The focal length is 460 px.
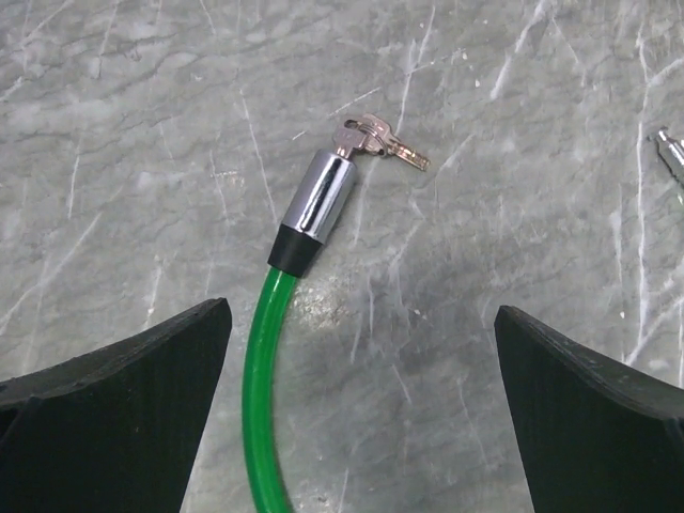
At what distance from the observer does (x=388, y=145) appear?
228 mm

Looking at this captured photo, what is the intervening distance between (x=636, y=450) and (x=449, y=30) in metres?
0.226

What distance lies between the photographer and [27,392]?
0.257ft

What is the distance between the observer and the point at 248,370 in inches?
8.43

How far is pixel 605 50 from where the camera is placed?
230 millimetres

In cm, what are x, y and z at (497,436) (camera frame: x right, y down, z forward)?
(7.4, 8.5, 21.2)

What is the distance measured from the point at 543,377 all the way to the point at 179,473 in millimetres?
92

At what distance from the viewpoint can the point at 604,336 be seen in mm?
214

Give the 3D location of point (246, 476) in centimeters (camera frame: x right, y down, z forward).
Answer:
(-4.4, 10.2, 21.6)

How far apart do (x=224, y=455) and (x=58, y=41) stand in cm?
22.2

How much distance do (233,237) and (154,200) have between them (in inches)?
1.71

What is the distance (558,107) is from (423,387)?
15.7 centimetres

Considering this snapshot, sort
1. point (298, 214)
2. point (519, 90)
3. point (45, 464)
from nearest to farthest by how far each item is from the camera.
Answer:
point (45, 464)
point (298, 214)
point (519, 90)

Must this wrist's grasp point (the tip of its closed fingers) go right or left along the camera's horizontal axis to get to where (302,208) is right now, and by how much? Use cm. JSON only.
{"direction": "left", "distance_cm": 2.4}

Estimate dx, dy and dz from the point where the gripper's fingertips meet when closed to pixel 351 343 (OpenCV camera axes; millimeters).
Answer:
(-2, 23, 72)

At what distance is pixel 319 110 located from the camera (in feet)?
0.769

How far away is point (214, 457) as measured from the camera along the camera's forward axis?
21.8 centimetres

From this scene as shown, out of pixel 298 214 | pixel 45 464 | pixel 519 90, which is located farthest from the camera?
pixel 519 90

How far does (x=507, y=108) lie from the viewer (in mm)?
229

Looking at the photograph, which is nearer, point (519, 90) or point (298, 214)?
point (298, 214)

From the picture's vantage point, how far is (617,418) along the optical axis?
7.0cm

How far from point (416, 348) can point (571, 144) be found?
0.426ft

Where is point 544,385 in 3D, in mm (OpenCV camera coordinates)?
(47, 30, 102)

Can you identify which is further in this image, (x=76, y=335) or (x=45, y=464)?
(x=76, y=335)

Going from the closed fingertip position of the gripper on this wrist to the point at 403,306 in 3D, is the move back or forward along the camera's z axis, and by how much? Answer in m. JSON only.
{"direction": "forward", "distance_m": 0.072}

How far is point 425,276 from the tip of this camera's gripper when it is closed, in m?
0.081
